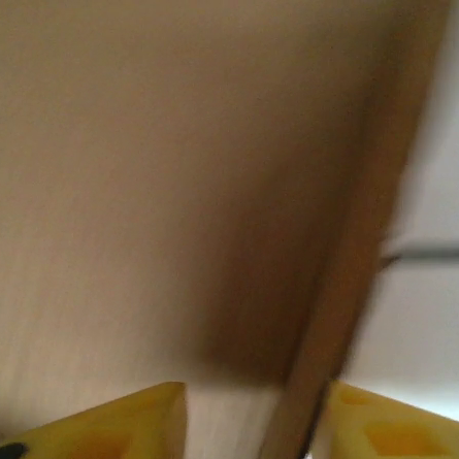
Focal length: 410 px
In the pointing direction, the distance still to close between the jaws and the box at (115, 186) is 5 cm.
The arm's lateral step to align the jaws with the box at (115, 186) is 4 cm to the left.
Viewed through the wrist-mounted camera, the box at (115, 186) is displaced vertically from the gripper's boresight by 4 cm up.
